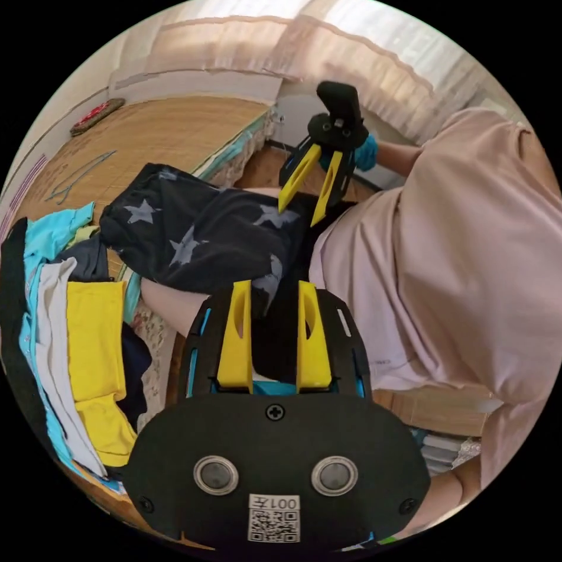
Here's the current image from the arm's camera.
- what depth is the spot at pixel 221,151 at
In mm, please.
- Its depth is about 455 millimeters.
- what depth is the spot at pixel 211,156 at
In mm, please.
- Its depth is about 425 millimeters.
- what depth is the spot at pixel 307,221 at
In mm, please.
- Its depth is about 283 millimeters.
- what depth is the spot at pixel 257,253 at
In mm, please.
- Its depth is about 216 millimeters.
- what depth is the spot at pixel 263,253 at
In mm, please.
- Its depth is about 217 millimeters.
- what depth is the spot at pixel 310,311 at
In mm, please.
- Its depth is about 95 millimeters.
